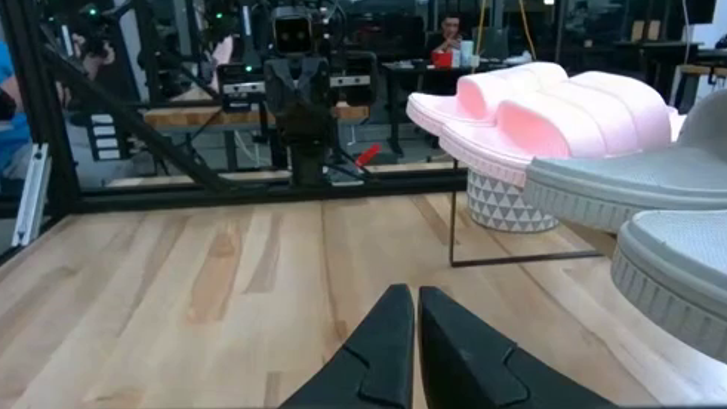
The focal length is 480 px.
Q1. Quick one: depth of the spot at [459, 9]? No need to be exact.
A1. Around 4364 millimetres

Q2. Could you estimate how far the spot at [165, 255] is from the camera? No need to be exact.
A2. Around 586 millimetres

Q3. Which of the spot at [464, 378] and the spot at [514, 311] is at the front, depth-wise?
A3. The spot at [464, 378]

